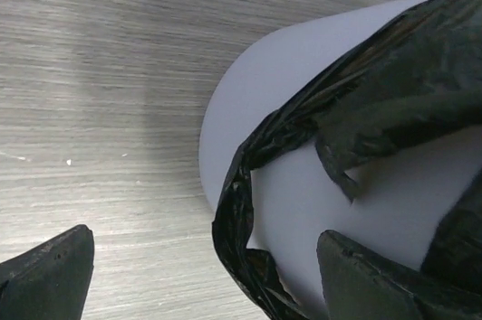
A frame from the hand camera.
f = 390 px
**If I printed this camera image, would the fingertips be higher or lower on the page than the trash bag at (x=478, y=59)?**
lower

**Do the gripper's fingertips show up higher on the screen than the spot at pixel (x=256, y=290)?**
yes

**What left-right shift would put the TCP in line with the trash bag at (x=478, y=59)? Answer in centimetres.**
right 6.6 centimetres

